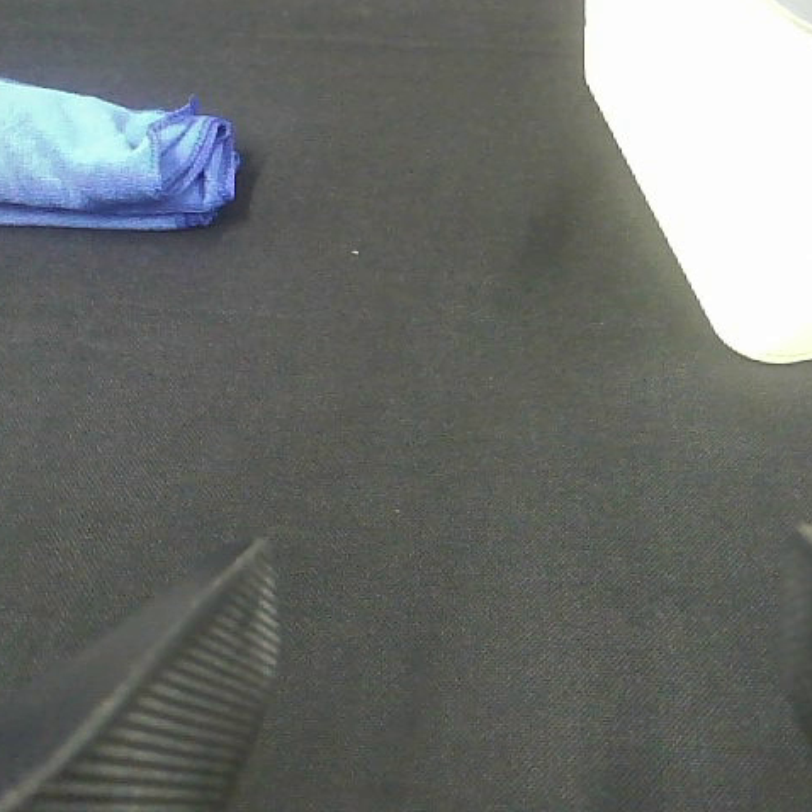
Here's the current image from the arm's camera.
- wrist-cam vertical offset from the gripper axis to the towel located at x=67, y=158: 2 cm up
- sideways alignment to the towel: 23 cm to the left
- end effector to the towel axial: 36 cm
